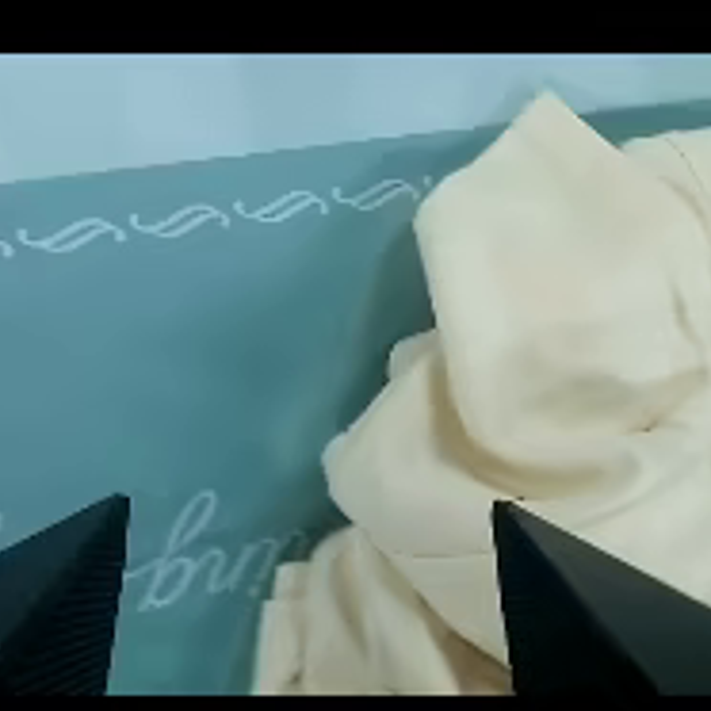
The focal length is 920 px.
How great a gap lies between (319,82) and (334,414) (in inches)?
4.46

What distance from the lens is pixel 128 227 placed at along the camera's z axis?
29.1 cm

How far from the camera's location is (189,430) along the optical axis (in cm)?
30.2

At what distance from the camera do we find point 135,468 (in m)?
0.296

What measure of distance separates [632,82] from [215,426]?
0.204 meters

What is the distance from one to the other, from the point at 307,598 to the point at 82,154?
0.542 ft

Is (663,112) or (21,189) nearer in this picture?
(21,189)

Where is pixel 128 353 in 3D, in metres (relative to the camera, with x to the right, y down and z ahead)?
(-0.073, -0.001, 0.293)

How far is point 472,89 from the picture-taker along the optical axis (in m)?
0.332

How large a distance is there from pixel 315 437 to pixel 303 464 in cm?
1.0

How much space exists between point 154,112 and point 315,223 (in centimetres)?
6.3

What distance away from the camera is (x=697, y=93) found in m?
0.367

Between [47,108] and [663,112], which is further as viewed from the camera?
[663,112]

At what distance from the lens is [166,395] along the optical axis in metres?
0.299

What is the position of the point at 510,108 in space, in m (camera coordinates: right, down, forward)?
(0.056, -0.089, 0.339)

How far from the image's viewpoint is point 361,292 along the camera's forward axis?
12.67 inches

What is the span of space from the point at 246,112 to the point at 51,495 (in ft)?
0.456

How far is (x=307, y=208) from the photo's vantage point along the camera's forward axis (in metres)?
0.313

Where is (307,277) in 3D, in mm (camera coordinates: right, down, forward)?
(-16, -27, 314)

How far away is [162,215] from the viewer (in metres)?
0.295
